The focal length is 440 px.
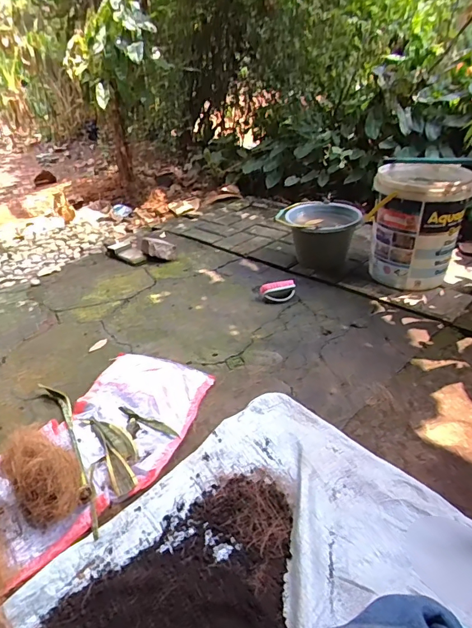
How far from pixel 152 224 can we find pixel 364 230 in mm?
1138

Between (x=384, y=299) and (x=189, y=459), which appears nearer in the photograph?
(x=189, y=459)

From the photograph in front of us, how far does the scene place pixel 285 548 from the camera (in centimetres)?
75.8

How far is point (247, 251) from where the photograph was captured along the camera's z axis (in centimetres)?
207.4

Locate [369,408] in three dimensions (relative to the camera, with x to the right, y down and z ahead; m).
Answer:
(0.321, 0.228, 1.054)

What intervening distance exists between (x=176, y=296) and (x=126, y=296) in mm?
188

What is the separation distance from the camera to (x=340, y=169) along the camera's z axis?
246.6 cm

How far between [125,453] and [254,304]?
774 mm

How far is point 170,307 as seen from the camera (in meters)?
1.565

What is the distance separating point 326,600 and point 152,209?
2425 millimetres

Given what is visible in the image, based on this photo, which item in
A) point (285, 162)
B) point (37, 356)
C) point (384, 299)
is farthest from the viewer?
point (285, 162)

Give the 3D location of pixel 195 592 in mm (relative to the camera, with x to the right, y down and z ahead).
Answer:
(-64, 442, 694)

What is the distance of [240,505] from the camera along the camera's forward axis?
80.9cm

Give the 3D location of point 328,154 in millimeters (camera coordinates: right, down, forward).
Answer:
(531, -916, 2510)

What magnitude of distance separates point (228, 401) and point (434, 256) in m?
0.922

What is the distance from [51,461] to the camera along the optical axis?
2.693 ft

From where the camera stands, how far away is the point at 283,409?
1039 mm

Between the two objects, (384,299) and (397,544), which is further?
(384,299)

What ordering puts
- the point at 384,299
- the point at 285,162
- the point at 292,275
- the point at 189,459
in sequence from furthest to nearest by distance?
the point at 285,162 → the point at 292,275 → the point at 384,299 → the point at 189,459

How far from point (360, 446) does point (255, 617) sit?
40.1 cm

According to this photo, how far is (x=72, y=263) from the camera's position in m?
1.971

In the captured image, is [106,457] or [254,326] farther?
[254,326]

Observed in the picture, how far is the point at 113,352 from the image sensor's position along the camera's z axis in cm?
130.5
